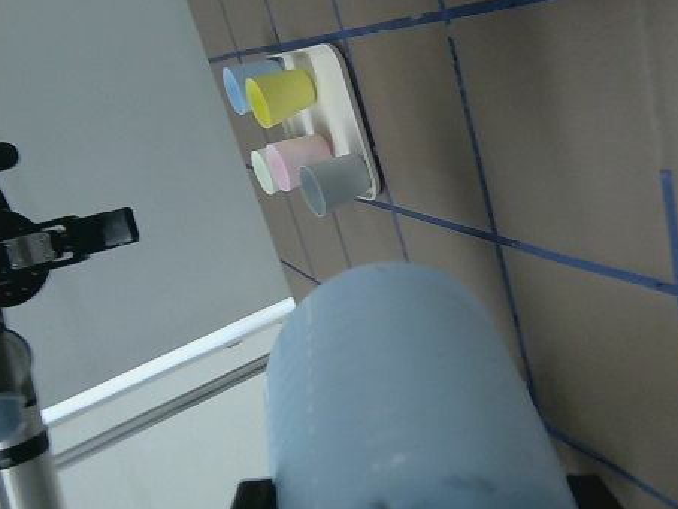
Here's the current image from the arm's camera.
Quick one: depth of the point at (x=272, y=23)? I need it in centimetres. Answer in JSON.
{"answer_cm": 108.9}

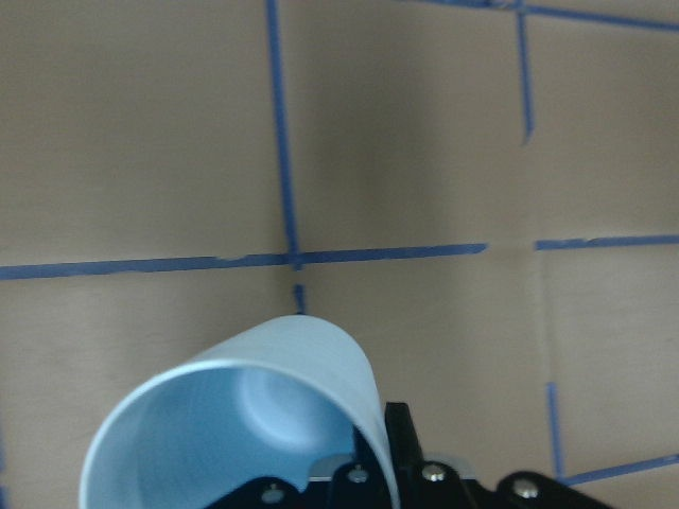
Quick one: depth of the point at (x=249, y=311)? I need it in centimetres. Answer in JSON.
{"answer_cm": 40.9}

